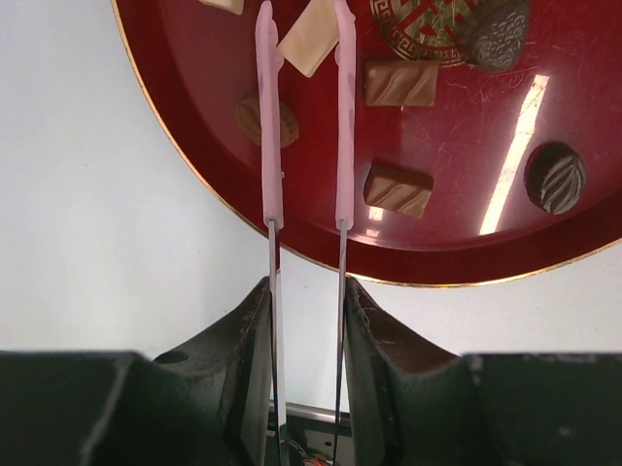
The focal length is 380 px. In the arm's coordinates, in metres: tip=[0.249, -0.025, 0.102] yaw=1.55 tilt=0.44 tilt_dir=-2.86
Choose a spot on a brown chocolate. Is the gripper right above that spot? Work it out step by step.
Brown chocolate: at (402, 83)
Where the gripper would land: (331, 199)
Gap right in the image ≈ 0.035 m
Gap up in the image ≈ 0.068 m
Image right, in the arm's axes = (cos(yaw), sin(yaw)) = (cos(1.55), sin(1.55)) = (0.021, 1.000)
Image up, in the arm's axes = (-sin(yaw), cos(yaw)) = (-1.000, 0.021)
Move = gap right × image right + gap up × image up = 0.035 × (0.021, 1.000) + 0.068 × (-1.000, 0.021) = (-0.067, 0.036) m
Target = tip + move = (0.249, -0.025) + (-0.067, 0.036) = (0.182, 0.011) m
Length of the move = √((-0.067)² + 0.036²) = 0.076 m
Lined up (within 0.02 m)? 0.076 ≥ 0.02, so no
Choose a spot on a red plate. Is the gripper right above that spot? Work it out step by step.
Red plate: at (480, 232)
Where the gripper would land: (331, 199)
Gap right in the image ≈ 0.088 m
Gap up in the image ≈ -0.016 m
Image right, in the arm's axes = (cos(yaw), sin(yaw)) = (cos(1.55), sin(1.55)) = (0.021, 1.000)
Image up, in the arm's axes = (-sin(yaw), cos(yaw)) = (-1.000, 0.021)
Move = gap right × image right + gap up × image up = 0.088 × (0.021, 1.000) + (-0.016) × (-1.000, 0.021) = (0.018, 0.088) m
Target = tip + move = (0.249, -0.025) + (0.018, 0.088) = (0.267, 0.063) m
Length of the move = √(0.018² + 0.088²) = 0.090 m
Lined up (within 0.02 m)? 0.090 ≥ 0.02, so no
